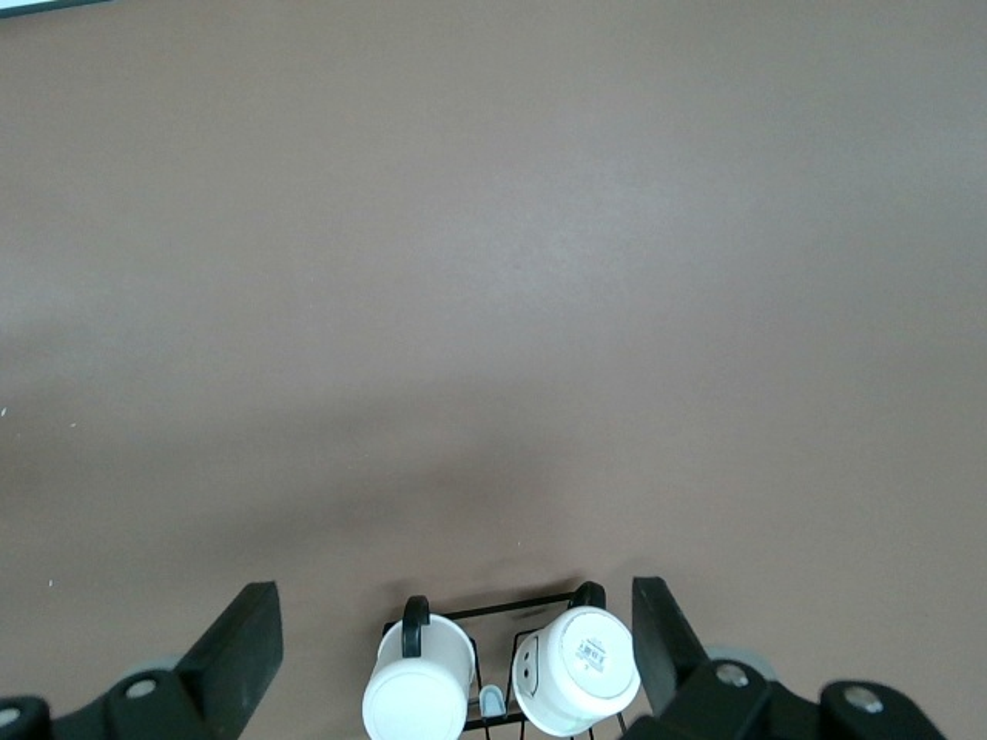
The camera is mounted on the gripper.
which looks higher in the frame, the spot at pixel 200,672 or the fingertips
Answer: the fingertips
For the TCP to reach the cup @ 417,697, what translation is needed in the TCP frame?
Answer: left by 5.3 cm, down by 25.0 cm, forward by 30.6 cm
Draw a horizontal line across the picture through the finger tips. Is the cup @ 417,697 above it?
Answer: no
